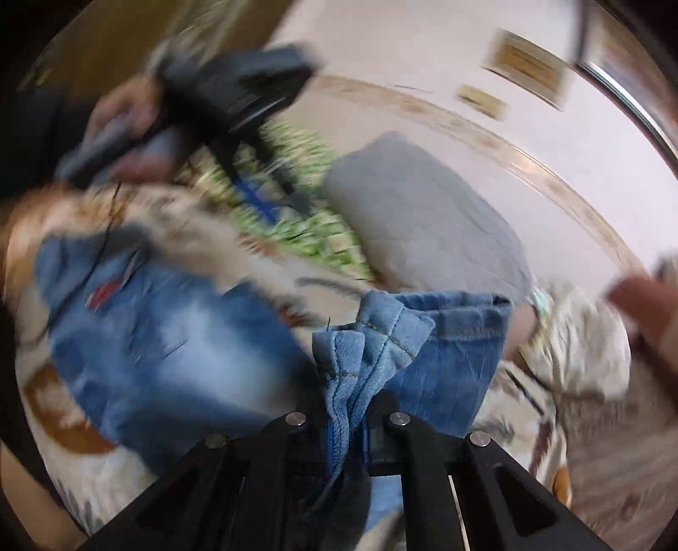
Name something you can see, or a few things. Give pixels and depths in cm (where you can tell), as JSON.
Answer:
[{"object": "grey pillow", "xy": [424, 216], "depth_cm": 54.8}, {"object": "pants", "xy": [373, 339]}]

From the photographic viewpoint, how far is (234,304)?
23.2 centimetres

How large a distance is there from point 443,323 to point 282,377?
0.427 ft

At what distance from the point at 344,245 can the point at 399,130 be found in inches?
23.62

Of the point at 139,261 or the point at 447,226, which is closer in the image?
the point at 139,261

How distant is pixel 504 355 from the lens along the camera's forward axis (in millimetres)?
586

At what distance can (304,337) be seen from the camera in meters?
0.348

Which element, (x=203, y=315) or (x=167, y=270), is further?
(x=167, y=270)

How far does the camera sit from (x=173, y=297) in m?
0.220

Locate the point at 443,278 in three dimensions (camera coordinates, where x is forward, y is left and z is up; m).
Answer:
(0.491, -0.198, 0.040)

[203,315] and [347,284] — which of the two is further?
[347,284]

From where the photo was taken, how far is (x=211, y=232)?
1.499 feet

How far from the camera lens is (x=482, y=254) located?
516 millimetres

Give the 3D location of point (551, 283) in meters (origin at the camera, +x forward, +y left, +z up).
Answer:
(0.646, -0.675, 0.050)

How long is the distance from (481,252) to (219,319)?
53.1 cm

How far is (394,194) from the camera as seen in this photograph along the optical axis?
0.578 m

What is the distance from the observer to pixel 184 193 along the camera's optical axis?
555 mm

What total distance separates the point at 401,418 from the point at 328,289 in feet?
1.362
